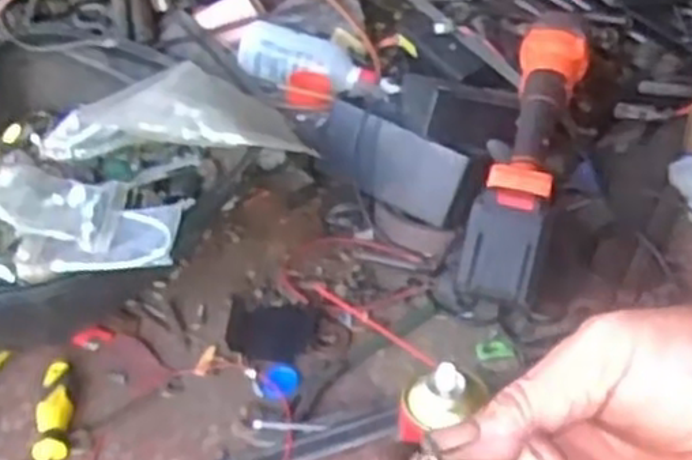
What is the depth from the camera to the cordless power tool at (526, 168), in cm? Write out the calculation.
Edge pixels: (563, 21), (489, 302)
Physical span parallel to the image plane ~ 29.4 cm
Span in pixels = sqrt((563 - 489)**2 + (302 - 21)**2) = 291 px
Focal length ~ 930 px
Depth = focal length * physical span / span in pixels = 930 * 29.4 / 291 = 94.0 cm
